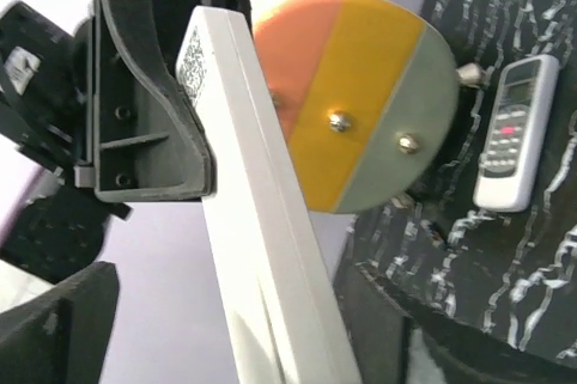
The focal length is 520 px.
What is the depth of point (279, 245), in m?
0.146
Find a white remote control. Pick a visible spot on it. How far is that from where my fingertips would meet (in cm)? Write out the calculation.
Where the fingertips would meet: pixel (228, 275), depth ≈ 14.9 cm
White remote control: pixel (510, 154), depth ≈ 43.6 cm
Ahead = object depth − fingertip depth = 43.6 − 14.9 = 28.7 cm
Right of the fingertips ≈ 22.3 cm
Down from the fingertips ≈ -6.7 cm
Total distance = √(ahead² + right² + down²) = √(28.7² + 22.3² + (-6.7)²) = 37.0 cm
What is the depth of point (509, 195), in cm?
42.8
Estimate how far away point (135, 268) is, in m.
0.745
